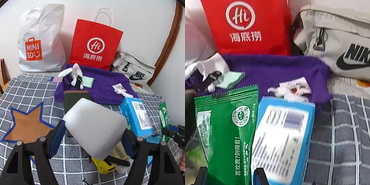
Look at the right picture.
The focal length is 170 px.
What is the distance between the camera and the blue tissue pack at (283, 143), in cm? Its depth is about 20.4 centimeters.
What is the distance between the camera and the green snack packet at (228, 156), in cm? Its depth is about 9.8 centimeters.
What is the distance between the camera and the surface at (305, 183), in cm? Its depth is about 21.4 centimeters.
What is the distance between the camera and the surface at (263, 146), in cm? Its depth is about 20.1 centimeters.
